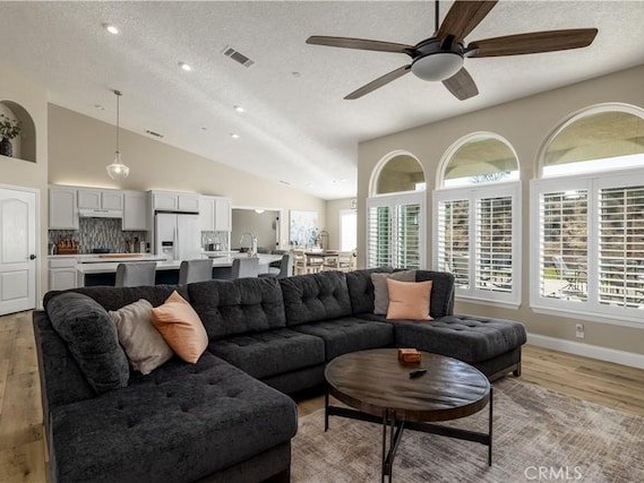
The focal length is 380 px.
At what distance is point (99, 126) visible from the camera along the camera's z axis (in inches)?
310

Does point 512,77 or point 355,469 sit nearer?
point 355,469

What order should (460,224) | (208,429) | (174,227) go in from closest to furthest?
(208,429) → (460,224) → (174,227)

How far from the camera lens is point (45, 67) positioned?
18.3 ft

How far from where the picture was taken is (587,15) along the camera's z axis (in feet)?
9.76

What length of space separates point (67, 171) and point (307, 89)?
5.48 meters

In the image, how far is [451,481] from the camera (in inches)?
76.9

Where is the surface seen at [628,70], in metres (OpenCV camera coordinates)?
(2.91, -1.62, 3.64)

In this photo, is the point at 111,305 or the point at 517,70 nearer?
the point at 111,305

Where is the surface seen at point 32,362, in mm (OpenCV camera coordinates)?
(-2834, 1184, 3759)

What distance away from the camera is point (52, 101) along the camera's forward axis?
282 inches

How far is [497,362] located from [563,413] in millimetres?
584

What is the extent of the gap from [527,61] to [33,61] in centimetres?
639

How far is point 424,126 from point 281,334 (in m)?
3.86

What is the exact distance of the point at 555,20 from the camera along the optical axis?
10.1 feet

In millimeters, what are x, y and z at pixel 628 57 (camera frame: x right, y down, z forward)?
(2759, -1660, 3446)

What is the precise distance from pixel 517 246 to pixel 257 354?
3376mm

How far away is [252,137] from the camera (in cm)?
726

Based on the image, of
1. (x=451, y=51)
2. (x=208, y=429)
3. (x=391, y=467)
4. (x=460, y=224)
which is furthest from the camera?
(x=460, y=224)

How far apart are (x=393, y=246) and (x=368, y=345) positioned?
2.90 m

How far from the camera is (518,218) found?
175 inches

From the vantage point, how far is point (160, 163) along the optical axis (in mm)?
8677

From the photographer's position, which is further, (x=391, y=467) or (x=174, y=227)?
(x=174, y=227)
